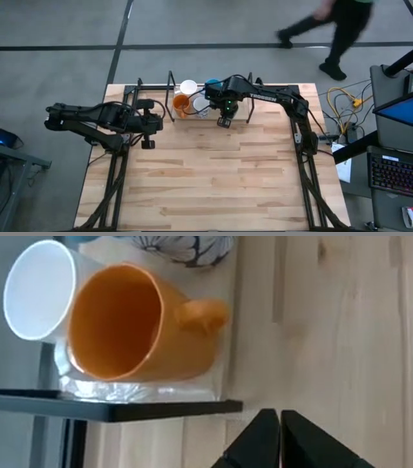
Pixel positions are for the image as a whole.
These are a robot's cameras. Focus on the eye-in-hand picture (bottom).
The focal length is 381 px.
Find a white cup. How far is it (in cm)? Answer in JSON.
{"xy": [41, 288], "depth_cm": 31.7}
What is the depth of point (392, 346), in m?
0.326
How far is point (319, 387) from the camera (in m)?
0.348
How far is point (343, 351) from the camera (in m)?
0.343
